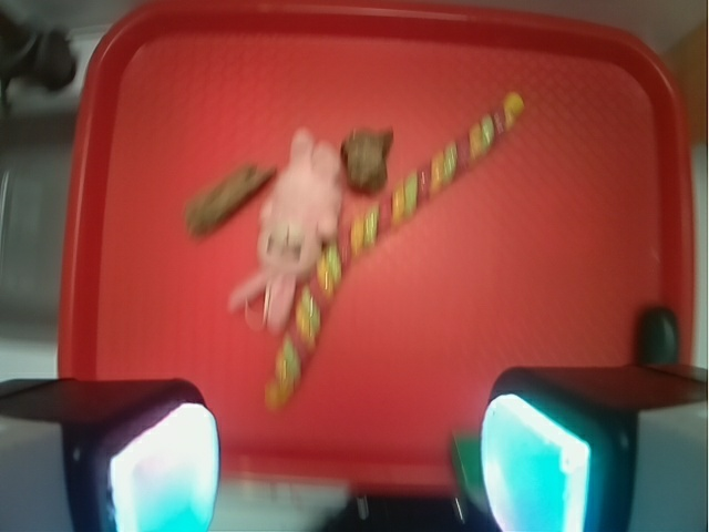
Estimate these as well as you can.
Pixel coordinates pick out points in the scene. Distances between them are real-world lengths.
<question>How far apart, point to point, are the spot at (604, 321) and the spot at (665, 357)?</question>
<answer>42 millimetres</answer>
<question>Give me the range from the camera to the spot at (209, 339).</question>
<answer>233 millimetres</answer>
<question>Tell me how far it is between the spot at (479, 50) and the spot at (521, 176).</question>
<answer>93 millimetres</answer>
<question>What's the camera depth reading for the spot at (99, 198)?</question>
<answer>238 millimetres</answer>
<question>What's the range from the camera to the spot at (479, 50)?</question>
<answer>242 millimetres</answer>
